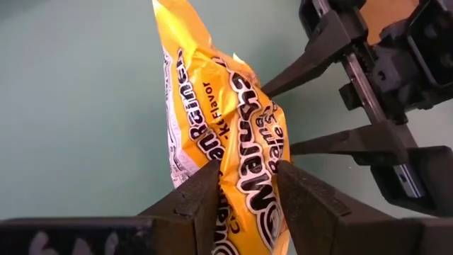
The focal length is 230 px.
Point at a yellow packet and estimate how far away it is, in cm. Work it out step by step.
Position in the image: (226, 134)
Opposite edges: (167, 133), (285, 120)
Apparent span = sqrt((285 - 167)^2 + (133 - 120)^2) = 119 px
True span ≈ 5.8 cm
Distance = focal length * true span / apparent span = 230 * 5.8 / 119 = 11.2 cm
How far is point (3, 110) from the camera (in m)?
0.109
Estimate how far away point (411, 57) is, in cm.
14.1
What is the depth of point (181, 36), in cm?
10.4
